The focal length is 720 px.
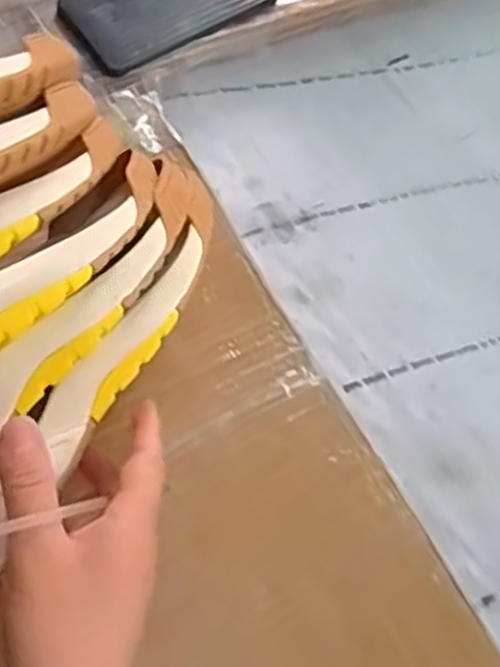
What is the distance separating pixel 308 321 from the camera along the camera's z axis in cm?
50.2

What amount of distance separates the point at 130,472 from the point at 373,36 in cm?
48.8

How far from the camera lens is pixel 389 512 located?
43.0cm

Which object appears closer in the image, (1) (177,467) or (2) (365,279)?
(1) (177,467)

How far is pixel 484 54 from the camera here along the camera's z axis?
2.197 feet

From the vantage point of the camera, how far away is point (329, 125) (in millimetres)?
590

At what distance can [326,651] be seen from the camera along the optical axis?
396 millimetres

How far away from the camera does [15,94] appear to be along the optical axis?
0.30 metres

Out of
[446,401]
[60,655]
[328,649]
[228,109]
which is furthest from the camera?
[228,109]

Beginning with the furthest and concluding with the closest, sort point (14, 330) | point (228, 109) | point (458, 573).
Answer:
1. point (228, 109)
2. point (458, 573)
3. point (14, 330)

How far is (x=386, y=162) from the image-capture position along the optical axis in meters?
0.58

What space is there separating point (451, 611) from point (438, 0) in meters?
0.53

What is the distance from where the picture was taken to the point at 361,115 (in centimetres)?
60.4

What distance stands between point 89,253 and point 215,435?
0.510ft

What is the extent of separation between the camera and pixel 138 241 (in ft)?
1.11

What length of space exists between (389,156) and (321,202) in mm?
84

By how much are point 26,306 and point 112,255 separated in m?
0.05

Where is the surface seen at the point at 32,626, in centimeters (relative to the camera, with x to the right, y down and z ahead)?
(-7.7, 10.0, 26.7)

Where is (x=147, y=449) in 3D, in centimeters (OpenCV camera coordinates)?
(-4.6, 5.0, 33.2)

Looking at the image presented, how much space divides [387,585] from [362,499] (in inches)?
1.66

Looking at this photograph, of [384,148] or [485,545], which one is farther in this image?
[384,148]

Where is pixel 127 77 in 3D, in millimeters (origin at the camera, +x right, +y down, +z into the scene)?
(-88, -185, 497)
